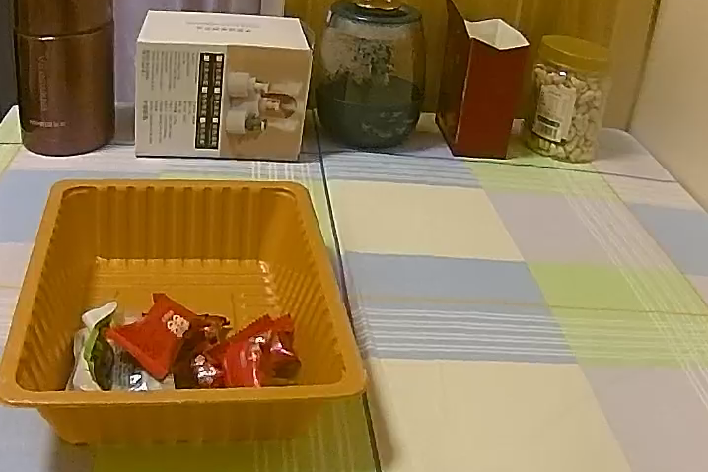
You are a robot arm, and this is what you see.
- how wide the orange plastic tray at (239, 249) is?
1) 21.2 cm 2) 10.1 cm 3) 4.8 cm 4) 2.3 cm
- 1) 21.2 cm
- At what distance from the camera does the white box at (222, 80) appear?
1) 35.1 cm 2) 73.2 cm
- 2) 73.2 cm
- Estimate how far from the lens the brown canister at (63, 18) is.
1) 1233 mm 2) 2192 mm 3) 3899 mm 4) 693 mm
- 4) 693 mm
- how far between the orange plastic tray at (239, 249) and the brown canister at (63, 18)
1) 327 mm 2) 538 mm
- 1) 327 mm
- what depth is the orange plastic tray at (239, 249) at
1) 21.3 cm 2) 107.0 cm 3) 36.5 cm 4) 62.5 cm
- 4) 62.5 cm
